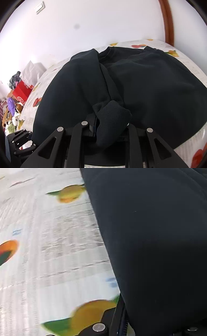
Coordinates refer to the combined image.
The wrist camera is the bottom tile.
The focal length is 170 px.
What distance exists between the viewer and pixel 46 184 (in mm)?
341

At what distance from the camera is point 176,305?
0.081 m

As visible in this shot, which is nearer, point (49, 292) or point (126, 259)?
point (126, 259)

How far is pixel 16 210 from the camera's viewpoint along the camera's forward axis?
28.3 cm

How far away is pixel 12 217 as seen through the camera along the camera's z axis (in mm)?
268

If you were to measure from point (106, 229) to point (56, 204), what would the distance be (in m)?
0.170

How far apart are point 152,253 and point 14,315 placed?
147mm

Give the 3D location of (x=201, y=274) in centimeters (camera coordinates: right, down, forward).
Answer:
(5.6, 1.4, 8.5)

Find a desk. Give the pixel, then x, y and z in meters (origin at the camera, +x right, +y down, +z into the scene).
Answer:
(12,228), at (-0.152, -0.036, 0.243)

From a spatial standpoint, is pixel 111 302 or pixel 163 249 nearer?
pixel 163 249

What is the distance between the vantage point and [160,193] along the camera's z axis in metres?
0.134

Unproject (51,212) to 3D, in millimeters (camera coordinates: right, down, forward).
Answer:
(-86, -61, 254)

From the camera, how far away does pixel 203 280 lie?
0.272 ft

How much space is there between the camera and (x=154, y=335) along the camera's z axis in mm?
78

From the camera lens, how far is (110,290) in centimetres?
15.3

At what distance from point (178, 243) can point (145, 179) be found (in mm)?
85

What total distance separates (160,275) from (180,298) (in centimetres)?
1.8

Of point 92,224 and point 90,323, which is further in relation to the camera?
point 92,224
